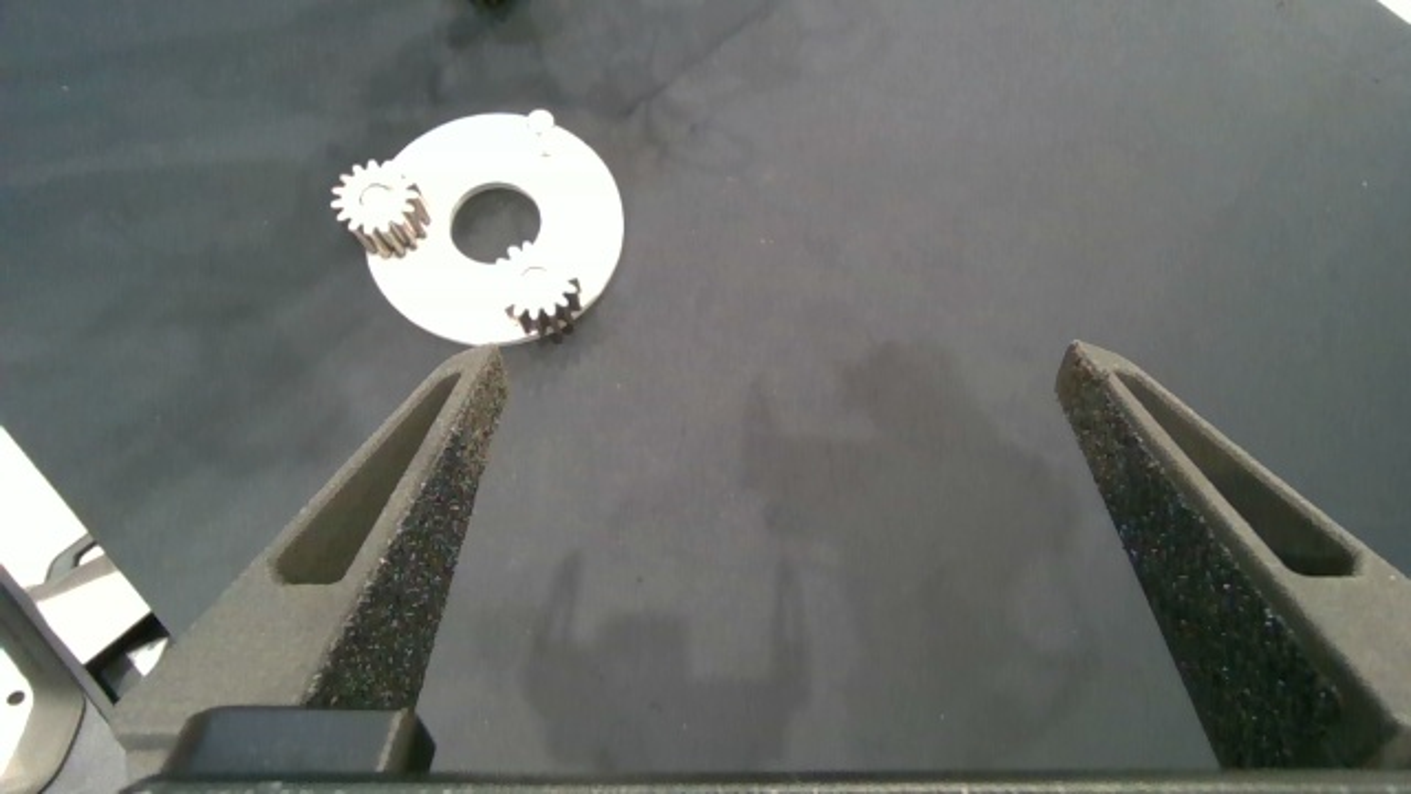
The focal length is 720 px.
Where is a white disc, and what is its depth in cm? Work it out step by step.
Location: (497, 151)
Edges: (378, 286), (607, 171)
Size in pixels = sqrt((607 - 378)**2 + (286 - 171)**2) = 256 px
Actual size ~ 13.8 cm
Depth = focal length * actual size / size in pixels = 720 * 13.8 / 256 = 38.8 cm
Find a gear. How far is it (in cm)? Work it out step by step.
Location: (380, 206)
Edges: (348, 175), (415, 242)
Size in pixels = sqrt((415 - 348)**2 + (242 - 175)**2) = 95 px
Actual size ~ 4.7 cm
Depth = focal length * actual size / size in pixels = 720 * 4.7 / 95 = 35.6 cm
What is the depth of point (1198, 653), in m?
0.087
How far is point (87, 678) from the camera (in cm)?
36.6
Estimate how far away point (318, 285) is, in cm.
38.1
